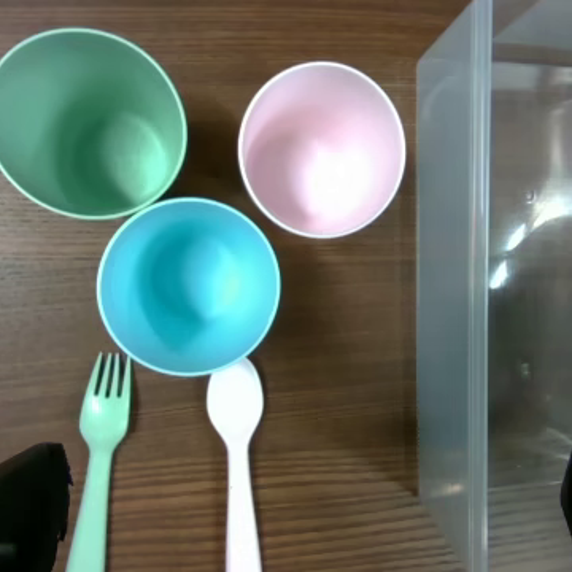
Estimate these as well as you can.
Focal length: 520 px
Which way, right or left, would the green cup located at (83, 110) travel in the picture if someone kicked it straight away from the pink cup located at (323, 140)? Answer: left
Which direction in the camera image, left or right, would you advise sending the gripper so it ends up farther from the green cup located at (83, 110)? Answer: right
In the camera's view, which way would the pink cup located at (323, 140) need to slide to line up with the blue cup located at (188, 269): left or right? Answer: left
